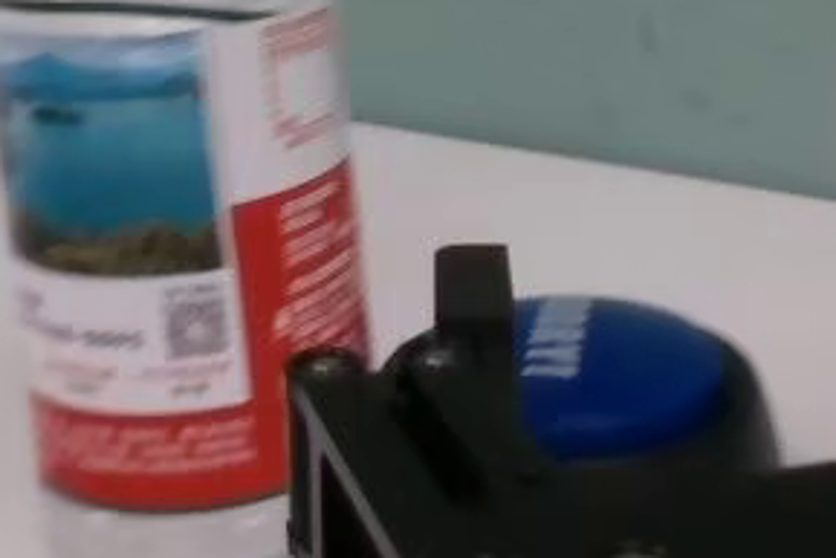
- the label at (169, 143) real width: 59 millimeters
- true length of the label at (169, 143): 85 millimeters
